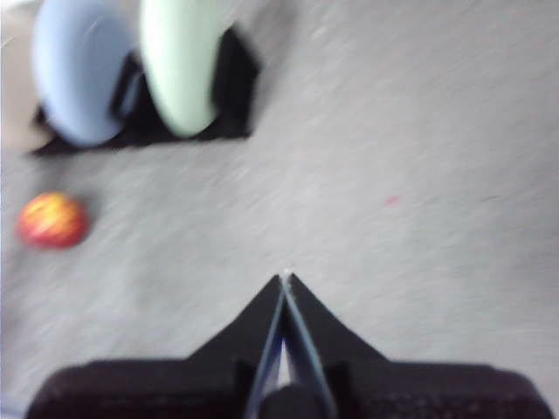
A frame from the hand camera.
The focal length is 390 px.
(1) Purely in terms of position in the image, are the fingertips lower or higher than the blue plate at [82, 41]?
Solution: lower
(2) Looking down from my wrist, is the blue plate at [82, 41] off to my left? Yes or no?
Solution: yes
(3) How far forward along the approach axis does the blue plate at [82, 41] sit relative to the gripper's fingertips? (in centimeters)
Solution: 37.1 centimeters
